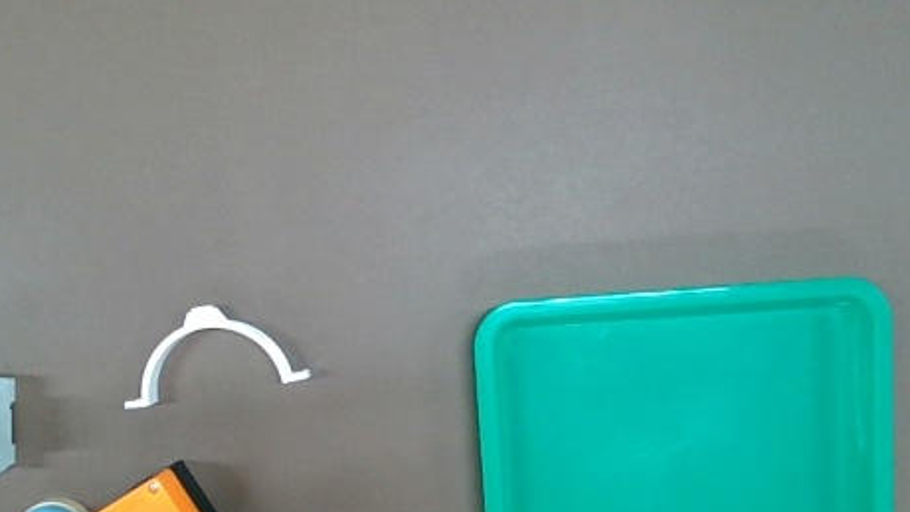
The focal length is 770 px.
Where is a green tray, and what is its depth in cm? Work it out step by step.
Location: (689, 441)
Edges: (483, 463), (890, 434)
Span in pixels = √((890 − 483)² + (463 − 434)²) = 408 px
True span ≈ 33.2 cm
Distance = focal length × true span / span in pixels = 770 × 33.2 / 408 = 62.7 cm
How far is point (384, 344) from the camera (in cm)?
63.4
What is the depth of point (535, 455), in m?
0.644
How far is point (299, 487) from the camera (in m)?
0.648
